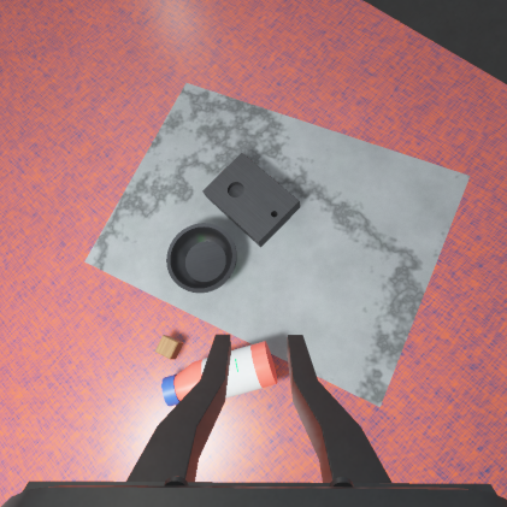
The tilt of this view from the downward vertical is 18°.
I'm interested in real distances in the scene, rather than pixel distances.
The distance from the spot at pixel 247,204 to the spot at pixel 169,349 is 7 in.
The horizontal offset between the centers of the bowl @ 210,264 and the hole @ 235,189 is 4 in.
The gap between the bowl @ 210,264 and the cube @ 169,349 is 2 in.
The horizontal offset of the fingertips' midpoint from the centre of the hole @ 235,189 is 8 in.
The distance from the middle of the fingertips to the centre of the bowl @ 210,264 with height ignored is 6 in.
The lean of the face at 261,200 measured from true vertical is 90°.
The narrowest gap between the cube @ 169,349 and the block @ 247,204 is 6 in.
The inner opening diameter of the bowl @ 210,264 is 3 in.
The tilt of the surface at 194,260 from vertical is 90°.
